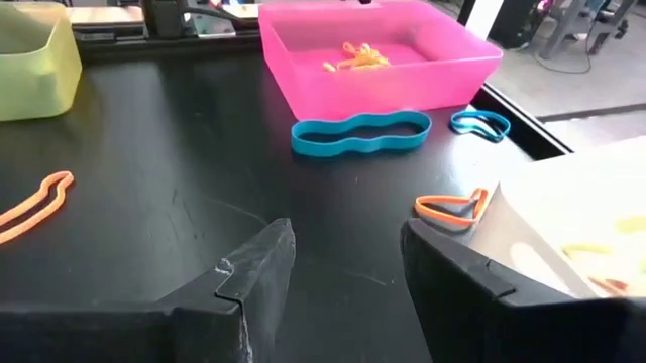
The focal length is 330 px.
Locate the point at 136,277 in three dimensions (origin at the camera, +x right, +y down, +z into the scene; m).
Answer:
(-0.122, 0.065, 0.216)

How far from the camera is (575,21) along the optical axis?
107.27 inches

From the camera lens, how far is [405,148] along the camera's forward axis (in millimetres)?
344

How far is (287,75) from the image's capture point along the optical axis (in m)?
0.349

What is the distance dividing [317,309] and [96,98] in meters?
0.328

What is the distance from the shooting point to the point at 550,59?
8.876ft

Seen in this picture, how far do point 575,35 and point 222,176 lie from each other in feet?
12.221

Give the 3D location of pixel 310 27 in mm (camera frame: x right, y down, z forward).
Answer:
(-15, -212, 455)

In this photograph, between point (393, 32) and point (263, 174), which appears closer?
point (263, 174)

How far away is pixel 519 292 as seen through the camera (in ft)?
0.199

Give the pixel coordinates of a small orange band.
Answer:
(451, 206)

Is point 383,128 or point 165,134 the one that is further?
point 383,128

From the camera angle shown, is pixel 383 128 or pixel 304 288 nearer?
pixel 304 288

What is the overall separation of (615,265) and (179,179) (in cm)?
34.0

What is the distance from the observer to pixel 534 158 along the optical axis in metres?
0.356

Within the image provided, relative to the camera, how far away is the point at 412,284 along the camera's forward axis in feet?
0.312

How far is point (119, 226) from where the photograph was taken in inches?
9.54

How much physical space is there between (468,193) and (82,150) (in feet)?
1.172
